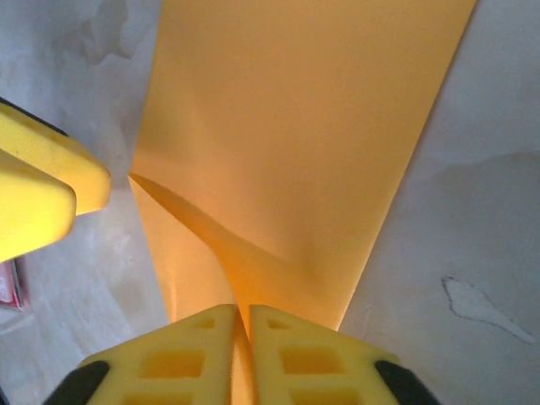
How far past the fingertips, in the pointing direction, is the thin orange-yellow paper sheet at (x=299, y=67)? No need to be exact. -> 1 inch
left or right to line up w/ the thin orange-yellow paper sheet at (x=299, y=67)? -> Right
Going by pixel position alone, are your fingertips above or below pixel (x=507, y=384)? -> Above
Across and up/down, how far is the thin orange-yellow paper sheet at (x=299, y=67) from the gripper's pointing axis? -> Right by 1.5 cm, then up by 5.8 cm
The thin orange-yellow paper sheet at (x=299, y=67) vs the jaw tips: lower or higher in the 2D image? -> Higher
